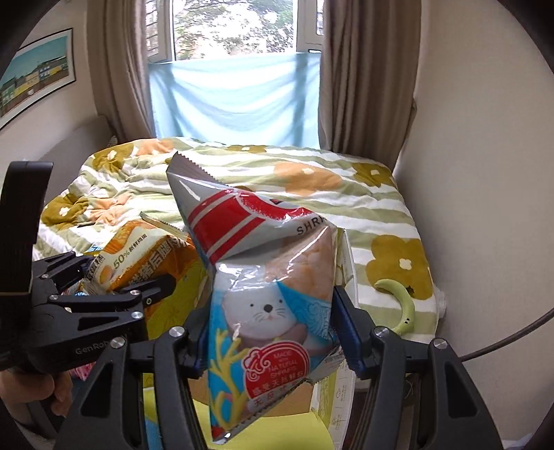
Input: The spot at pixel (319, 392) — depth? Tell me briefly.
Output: The camera is 21.9 centimetres from the spot at pixel (319, 392).
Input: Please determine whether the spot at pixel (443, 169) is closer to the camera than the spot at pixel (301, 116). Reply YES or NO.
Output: YES
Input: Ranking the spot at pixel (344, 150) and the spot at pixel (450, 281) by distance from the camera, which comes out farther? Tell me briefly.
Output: It's the spot at pixel (344, 150).
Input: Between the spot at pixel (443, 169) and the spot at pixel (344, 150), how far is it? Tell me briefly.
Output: Just about 62.0 centimetres.
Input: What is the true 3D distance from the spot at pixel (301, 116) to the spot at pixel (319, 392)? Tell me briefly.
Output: Straight line: 140.5 centimetres.
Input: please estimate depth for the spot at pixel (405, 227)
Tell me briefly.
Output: Around 69.4 centimetres.
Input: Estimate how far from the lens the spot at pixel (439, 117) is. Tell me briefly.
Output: 67.1 centimetres from the camera.
